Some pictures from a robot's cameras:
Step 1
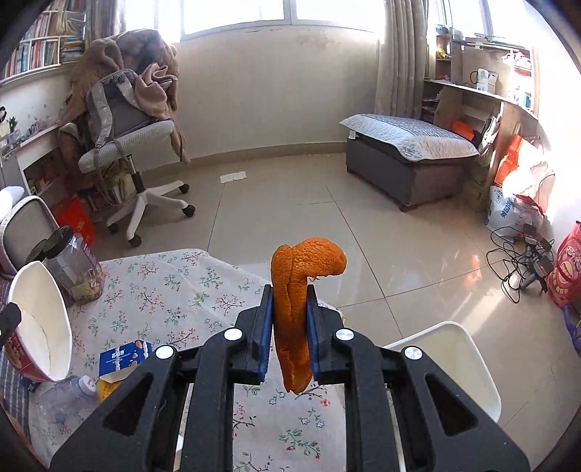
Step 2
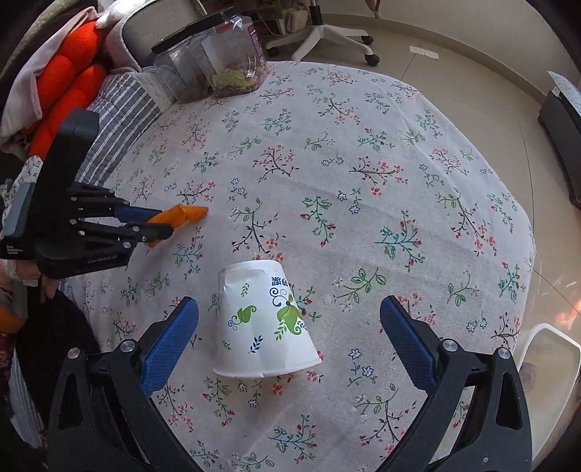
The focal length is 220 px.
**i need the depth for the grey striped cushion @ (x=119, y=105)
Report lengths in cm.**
Around 28.6 centimetres.

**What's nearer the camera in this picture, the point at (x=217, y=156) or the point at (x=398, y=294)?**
The point at (x=398, y=294).

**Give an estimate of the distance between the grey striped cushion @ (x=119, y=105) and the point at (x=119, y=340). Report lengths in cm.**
Around 41.6 centimetres.

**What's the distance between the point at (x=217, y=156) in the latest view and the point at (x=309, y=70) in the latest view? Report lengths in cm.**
Around 23.1 centimetres.

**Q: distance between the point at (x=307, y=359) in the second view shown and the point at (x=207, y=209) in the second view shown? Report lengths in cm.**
Around 18.8 centimetres.

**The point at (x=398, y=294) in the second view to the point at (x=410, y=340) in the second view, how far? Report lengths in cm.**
Around 9.3 centimetres.

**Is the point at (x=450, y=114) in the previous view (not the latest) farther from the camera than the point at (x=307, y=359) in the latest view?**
Yes.

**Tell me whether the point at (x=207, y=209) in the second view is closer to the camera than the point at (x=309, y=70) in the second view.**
Yes.

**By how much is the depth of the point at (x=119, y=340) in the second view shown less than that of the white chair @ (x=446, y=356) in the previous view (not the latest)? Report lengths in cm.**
8.4 centimetres.

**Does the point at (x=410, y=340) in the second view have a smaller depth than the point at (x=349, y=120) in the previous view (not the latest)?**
Yes.

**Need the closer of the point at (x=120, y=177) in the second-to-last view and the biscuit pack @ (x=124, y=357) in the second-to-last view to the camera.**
The biscuit pack @ (x=124, y=357) in the second-to-last view.

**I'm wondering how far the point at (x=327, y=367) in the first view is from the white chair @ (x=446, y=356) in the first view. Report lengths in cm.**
Around 38.9 centimetres.

